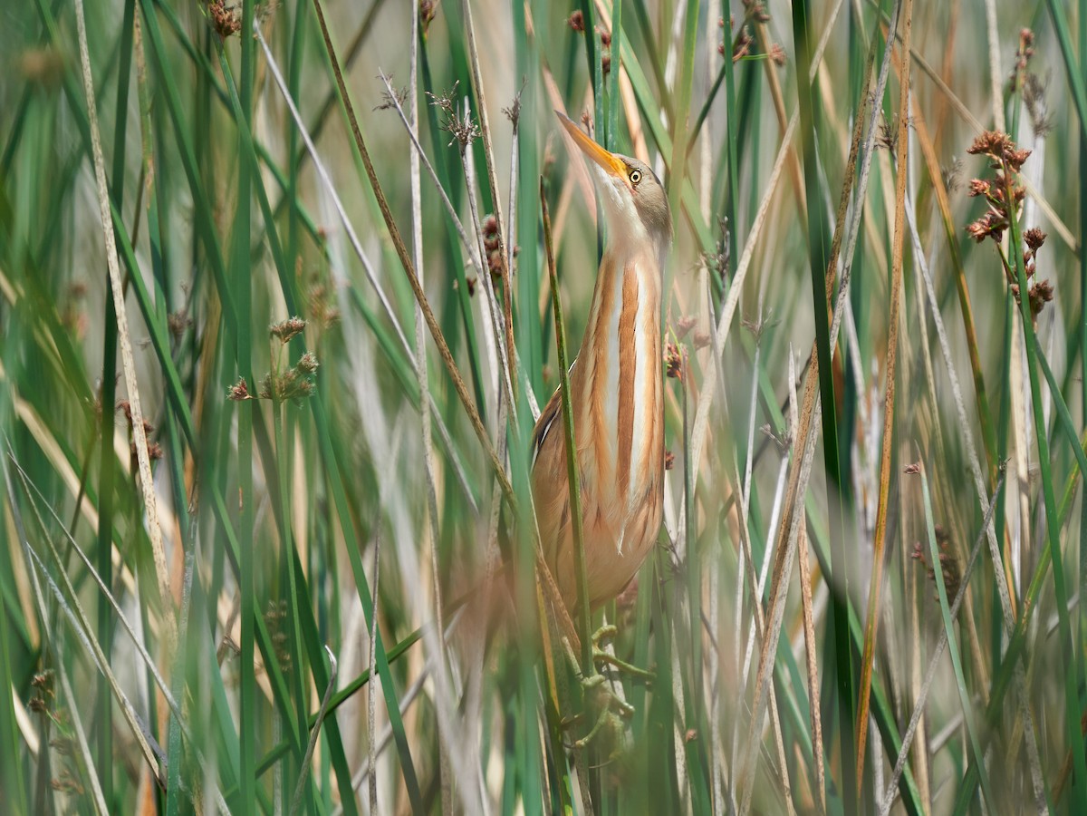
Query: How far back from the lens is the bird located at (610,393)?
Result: 793 mm.
